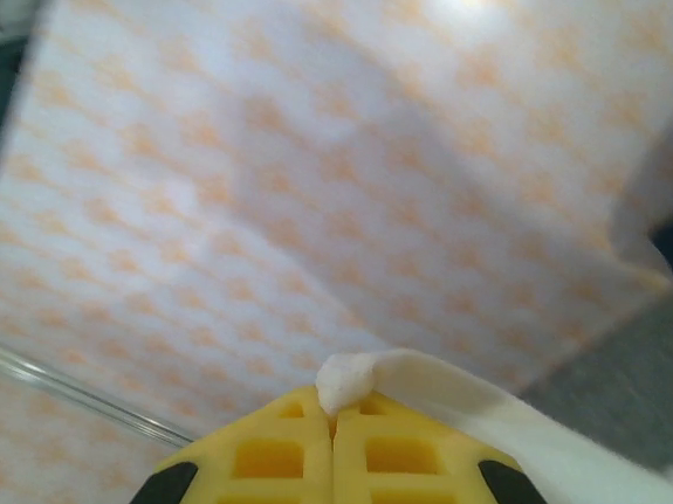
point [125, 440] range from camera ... 93.0 cm
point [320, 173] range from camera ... 64.3 cm
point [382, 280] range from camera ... 74.3 cm
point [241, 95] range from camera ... 58.5 cm
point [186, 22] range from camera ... 53.7 cm
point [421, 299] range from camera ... 76.1 cm
